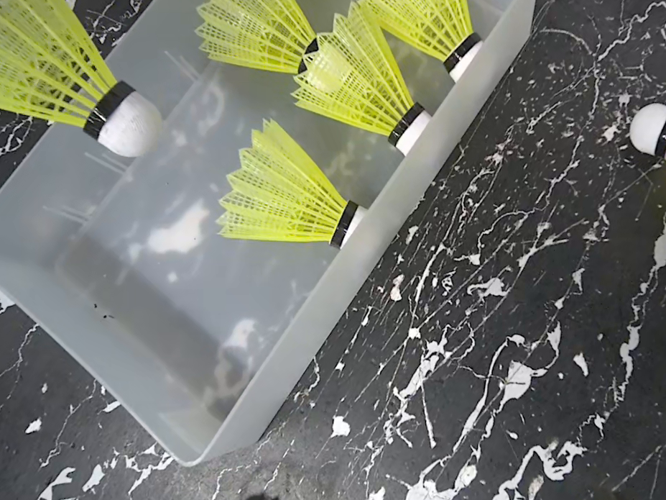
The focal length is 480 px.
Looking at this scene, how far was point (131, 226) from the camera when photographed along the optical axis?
33.4cm

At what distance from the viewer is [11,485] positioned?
324 millimetres

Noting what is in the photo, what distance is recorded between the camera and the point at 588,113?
26.1 cm

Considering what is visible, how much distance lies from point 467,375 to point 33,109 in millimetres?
220

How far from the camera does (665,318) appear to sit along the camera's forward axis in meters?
0.227

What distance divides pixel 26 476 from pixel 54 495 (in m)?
0.021

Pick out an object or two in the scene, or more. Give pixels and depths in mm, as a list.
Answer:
- black worktop (514,329): 252 mm

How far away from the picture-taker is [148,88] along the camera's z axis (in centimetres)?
32.2

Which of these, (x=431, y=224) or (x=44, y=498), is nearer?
(x=431, y=224)

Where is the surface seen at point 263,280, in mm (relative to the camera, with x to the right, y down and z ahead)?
(-38, 17, 300)

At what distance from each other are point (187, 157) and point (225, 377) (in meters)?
0.131

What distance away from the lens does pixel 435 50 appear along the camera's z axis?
26.9 cm

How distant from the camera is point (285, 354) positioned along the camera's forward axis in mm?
243

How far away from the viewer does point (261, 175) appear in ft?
0.841

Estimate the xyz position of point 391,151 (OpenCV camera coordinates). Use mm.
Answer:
(37, -55, 291)

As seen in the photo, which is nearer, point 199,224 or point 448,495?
point 448,495

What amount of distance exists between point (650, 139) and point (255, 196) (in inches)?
8.24

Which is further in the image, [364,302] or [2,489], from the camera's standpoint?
[2,489]
